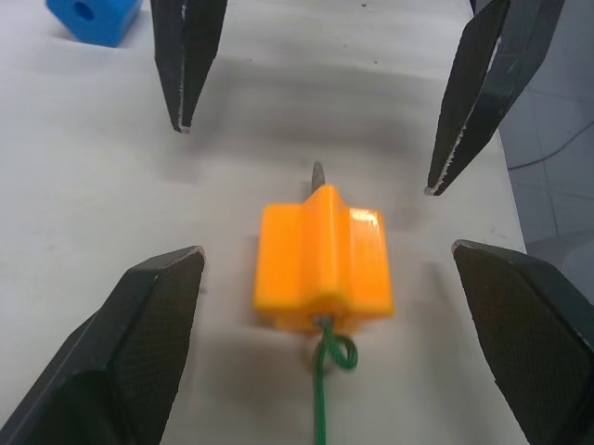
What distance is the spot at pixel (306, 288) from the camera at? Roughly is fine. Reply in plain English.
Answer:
The camera sees the spot at pixel (306, 288) at a depth of 8 cm.
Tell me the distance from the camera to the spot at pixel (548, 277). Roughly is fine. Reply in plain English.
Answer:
The spot at pixel (548, 277) lies at roughly 7 cm from the camera.
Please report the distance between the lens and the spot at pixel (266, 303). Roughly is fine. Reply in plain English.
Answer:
Seen from the camera, the spot at pixel (266, 303) lies at a depth of 8 cm.
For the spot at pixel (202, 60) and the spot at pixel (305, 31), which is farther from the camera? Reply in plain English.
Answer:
Comparing the spot at pixel (202, 60) with the spot at pixel (305, 31), the object at greater depth is the spot at pixel (305, 31).
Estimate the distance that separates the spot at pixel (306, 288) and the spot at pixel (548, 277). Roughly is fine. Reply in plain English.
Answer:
From the spot at pixel (306, 288) to the spot at pixel (548, 277) it is 5 cm.
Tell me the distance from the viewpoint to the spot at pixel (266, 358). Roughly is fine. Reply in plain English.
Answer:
In camera coordinates, the spot at pixel (266, 358) has a depth of 10 cm.
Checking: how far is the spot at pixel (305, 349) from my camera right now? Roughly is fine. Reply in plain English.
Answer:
The camera depth at the spot at pixel (305, 349) is 10 cm.
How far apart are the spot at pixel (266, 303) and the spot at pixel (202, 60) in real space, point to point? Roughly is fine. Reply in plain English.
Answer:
Measured in 3D, the distance from the spot at pixel (266, 303) to the spot at pixel (202, 60) is 7 cm.
